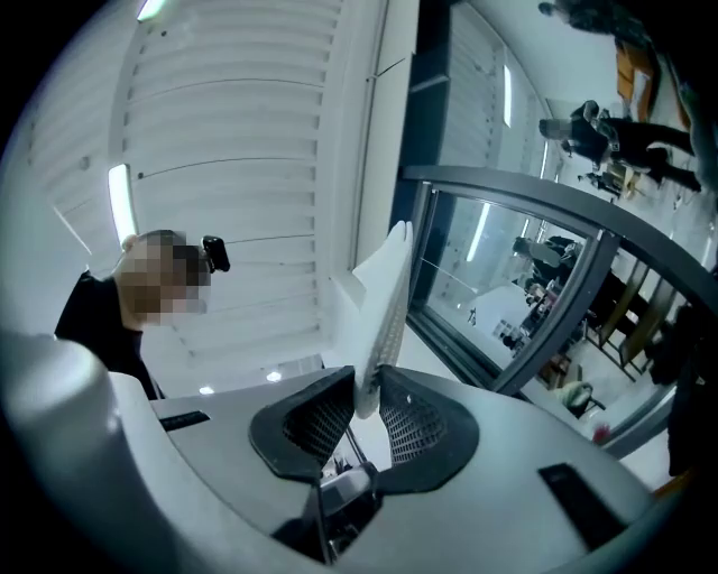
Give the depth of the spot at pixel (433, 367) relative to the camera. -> Somewhere near 32.5 in.
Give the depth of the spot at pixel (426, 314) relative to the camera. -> Somewhere near 43.9 in.
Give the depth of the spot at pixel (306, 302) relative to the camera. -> Somewhere near 81.1 in.
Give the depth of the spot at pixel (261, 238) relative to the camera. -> Somewhere near 57.4 in.
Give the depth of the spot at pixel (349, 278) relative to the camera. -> Somewhere near 62.0 in.
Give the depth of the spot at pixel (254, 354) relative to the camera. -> Somewhere near 74.3 in.
